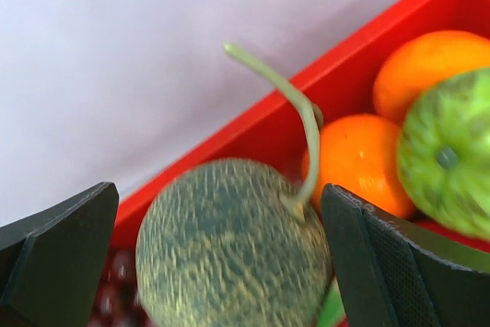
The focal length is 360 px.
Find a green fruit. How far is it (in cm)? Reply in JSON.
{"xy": [457, 148], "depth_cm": 15.0}
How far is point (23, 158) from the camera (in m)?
0.259
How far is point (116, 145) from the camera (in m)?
0.287
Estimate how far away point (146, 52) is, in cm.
21.9
